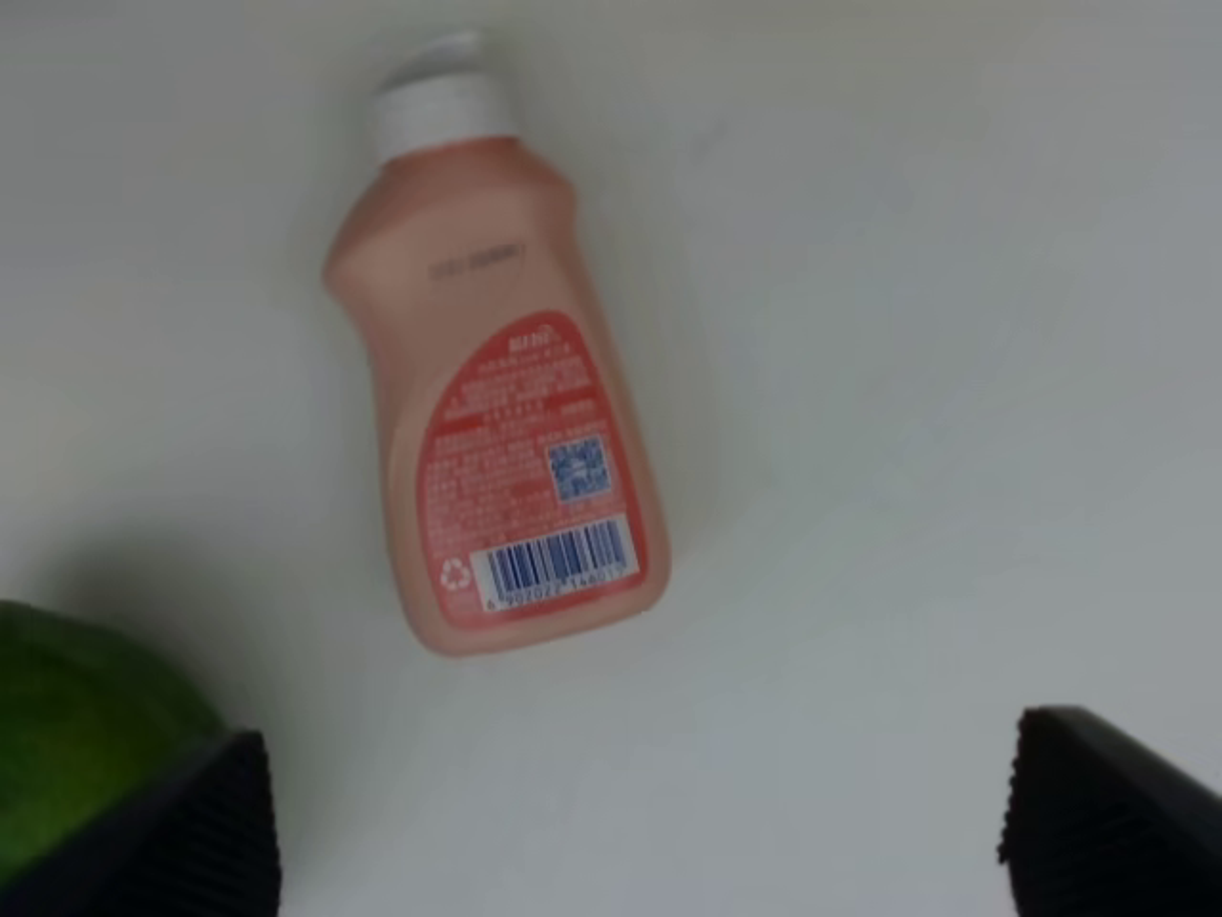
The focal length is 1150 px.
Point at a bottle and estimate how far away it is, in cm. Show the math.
Pixel: (524, 511)
Endpoints: (373, 372), (598, 311)
Span in pixels = sqrt((598 - 373)^2 + (372 - 311)^2) = 233 px
Actual span ≈ 4.3 cm
Depth = focal length * actual span / span in pixels = 1150 * 4.3 / 233 = 21.2 cm
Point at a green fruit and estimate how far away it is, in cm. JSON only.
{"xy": [96, 715], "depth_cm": 19.4}
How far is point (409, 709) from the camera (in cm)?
24.5
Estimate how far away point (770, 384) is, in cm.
24.3
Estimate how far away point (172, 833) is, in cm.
9.6
